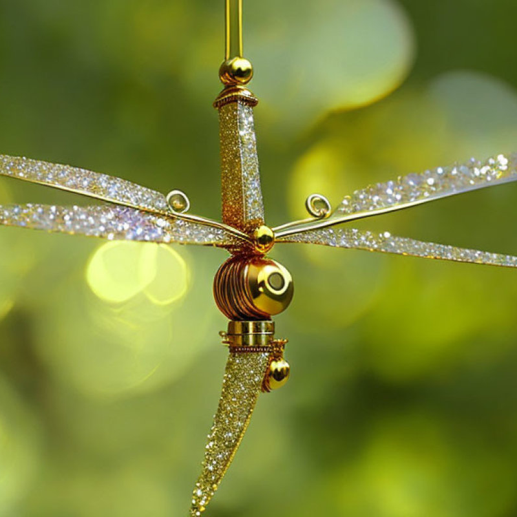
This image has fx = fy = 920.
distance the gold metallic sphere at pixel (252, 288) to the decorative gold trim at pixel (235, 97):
0.04 metres
